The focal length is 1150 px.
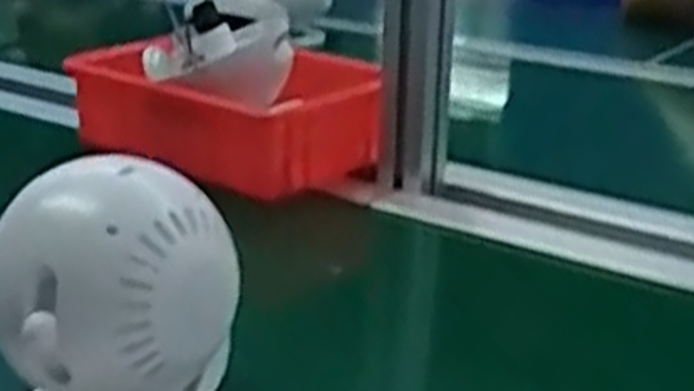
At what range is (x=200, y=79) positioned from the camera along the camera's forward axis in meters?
0.87

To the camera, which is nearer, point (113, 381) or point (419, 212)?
point (113, 381)

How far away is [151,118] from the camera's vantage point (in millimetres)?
864

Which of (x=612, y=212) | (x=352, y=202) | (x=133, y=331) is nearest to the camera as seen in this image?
(x=133, y=331)

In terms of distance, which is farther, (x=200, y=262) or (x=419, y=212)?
(x=419, y=212)

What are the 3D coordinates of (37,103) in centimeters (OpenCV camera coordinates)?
(-33.1, -9.9, 121.3)

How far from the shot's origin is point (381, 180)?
0.88 meters

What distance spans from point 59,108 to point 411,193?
1.741 feet

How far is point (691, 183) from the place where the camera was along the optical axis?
135.4cm

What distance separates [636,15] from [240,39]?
73.9 cm

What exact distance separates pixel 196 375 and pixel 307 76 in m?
0.44

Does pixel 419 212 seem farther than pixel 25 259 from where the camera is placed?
Yes

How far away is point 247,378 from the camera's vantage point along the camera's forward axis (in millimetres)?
897

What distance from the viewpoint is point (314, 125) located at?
85.1 cm

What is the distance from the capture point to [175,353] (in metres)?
0.51

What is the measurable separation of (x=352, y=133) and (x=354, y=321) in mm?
153

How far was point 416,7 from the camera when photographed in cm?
83.4

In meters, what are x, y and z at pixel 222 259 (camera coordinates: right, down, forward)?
(-0.056, 0.029, 0.515)

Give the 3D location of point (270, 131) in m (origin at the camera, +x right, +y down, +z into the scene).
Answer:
(-0.056, -0.047, 0.847)

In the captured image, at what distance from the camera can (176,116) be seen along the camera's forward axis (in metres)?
0.86

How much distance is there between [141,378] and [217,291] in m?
0.05

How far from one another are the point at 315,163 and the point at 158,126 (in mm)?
123

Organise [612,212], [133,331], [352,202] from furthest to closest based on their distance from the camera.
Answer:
1. [612,212]
2. [352,202]
3. [133,331]
